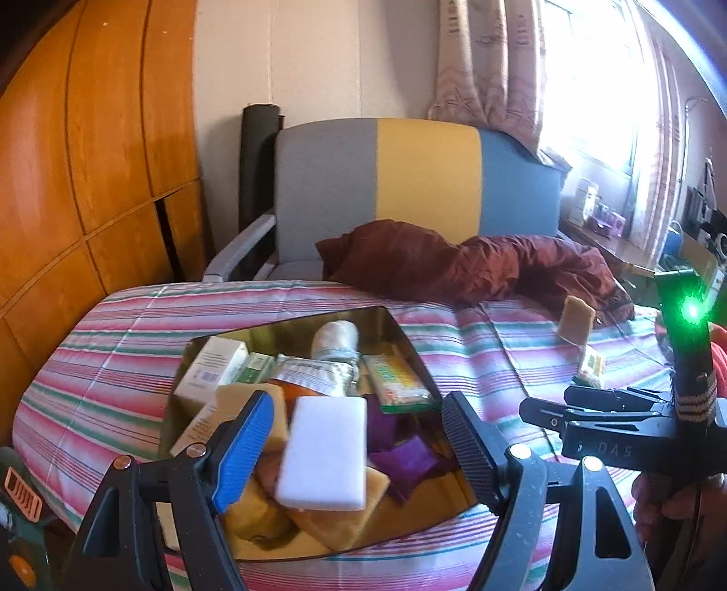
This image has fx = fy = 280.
(1) Which of the two, the white block at [324, 453] or the tin at [396, 331], is further from the camera?
Solution: The tin
(2) Which of the two, the spot at pixel [485, 165] or the spot at pixel [366, 260], is further from the camera?
Solution: The spot at pixel [485, 165]
(3) Which of the two, the spot at pixel [389, 193] or the spot at pixel [454, 437], is further from the camera?
Solution: The spot at pixel [389, 193]
(4) Which of the two, the spot at pixel [321, 357] or the spot at pixel [571, 470], is further from the camera?
Solution: The spot at pixel [321, 357]
(5) What's the depth to the spot at pixel [336, 500]? Measure in centimeters.
Solution: Roughly 14.6 centimetres
(6) Give an estimate of the distance between the spot at pixel [454, 437] and the spot at pixel [485, 165]. Measure in centimeters.
Solution: Roughly 102.1 centimetres
